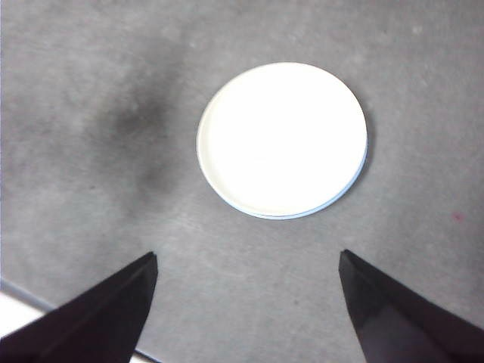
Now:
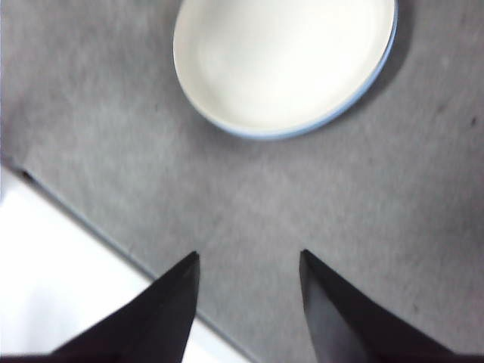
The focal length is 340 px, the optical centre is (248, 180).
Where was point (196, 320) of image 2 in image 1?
[135, 357]
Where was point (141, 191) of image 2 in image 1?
[80, 257]
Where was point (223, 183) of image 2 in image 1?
[153, 239]
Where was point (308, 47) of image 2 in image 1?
[209, 137]
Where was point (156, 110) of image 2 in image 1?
[92, 190]
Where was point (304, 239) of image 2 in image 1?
[219, 271]
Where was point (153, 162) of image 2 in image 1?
[90, 232]
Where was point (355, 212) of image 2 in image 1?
[252, 245]
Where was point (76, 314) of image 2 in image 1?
out of view
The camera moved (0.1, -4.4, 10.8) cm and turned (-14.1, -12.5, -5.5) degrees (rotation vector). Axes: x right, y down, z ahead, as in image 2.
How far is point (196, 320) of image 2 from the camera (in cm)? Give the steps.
In image 1: (135, 357)
Lens distortion: small
Without the rotation = (135, 357) rotated by (14.1, 12.5, 5.5) degrees = (209, 249)
Parallax in y = 249 - 320 = -71 px
Pixels from centre = 249 - 180 = 69 px
Depth = (focal length · move down - pixels from centre · move ahead) / parallax = (340 · (-4.4) - 69 · 10.8) / (-71) = (-1496 - 745.2) / (-71) = -2241.2 / (-71) = 31.6 cm
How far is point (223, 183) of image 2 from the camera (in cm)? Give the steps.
In image 1: (153, 239)
Lens distortion: small
Without the rotation = (153, 239) rotated by (14.1, 12.5, 5.5) degrees = (229, 148)
Parallax in y = 148 - 183 = -35 px
Pixels from centre = 148 - 180 = -32 px
Depth = (focal length · move down - pixels from centre · move ahead) / parallax = (340 · (-4.4) - (-32) · 10.8) / (-35) = (-1496 - (-345.6)) / (-35) = -1150.4 / (-35) = 32.9 cm
